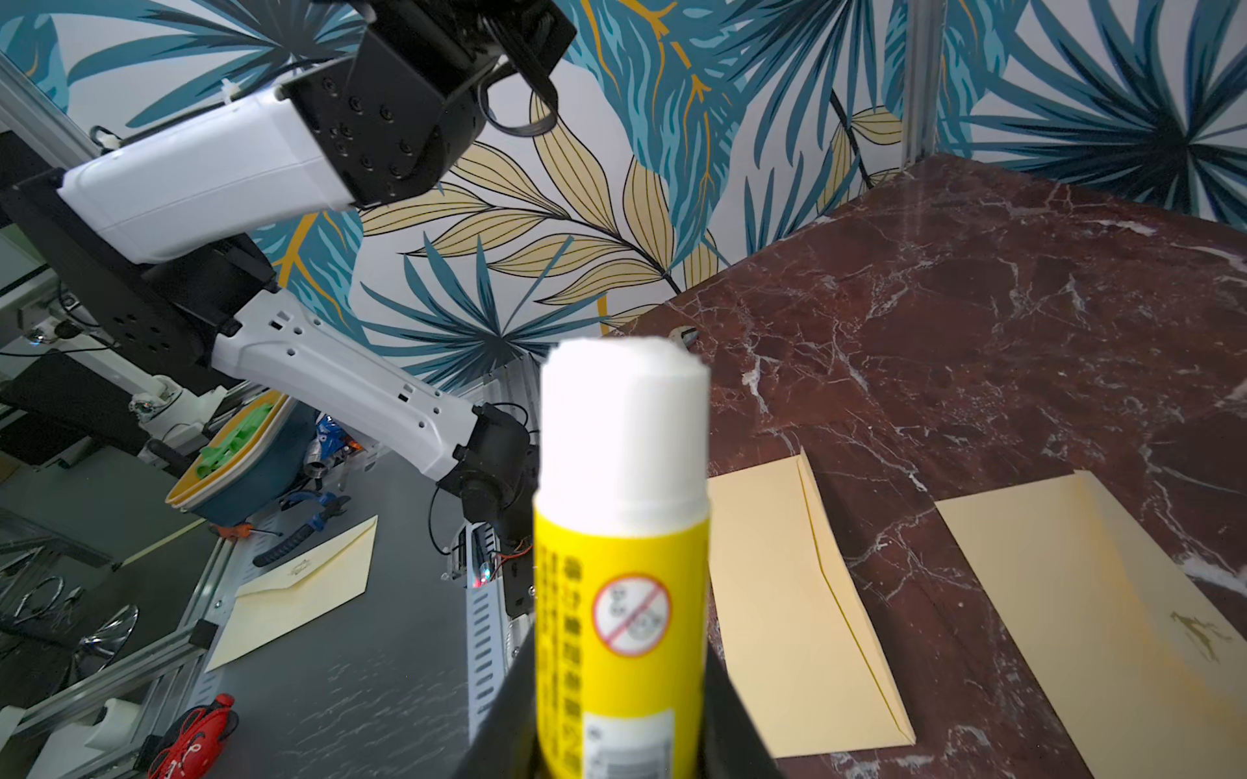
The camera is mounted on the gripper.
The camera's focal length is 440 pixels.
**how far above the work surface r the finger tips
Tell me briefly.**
The tips are 30.1 cm up.

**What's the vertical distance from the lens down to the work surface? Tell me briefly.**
It's 39.6 cm up.

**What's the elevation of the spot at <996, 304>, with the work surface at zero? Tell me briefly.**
Its height is 0.0 cm.

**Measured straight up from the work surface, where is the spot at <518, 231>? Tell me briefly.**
It's 17.6 cm up.

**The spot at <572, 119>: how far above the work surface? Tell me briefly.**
It's 26.6 cm up.

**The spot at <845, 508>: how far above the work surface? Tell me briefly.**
Its height is 0.0 cm.

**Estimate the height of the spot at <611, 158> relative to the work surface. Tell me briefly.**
It's 20.2 cm up.

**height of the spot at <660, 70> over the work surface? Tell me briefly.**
It's 26.6 cm up.

